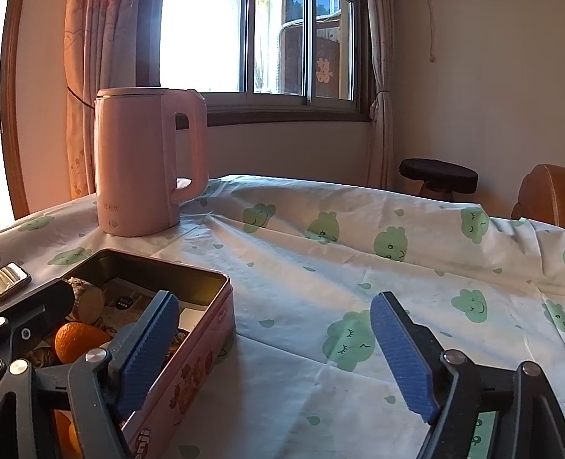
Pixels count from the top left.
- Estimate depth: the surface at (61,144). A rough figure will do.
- 79 cm.
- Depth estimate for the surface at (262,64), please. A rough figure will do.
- Close to 147 cm.
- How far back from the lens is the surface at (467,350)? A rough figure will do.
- I'd say 20 cm.
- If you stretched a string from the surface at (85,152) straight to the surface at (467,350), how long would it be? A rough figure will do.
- About 106 cm.
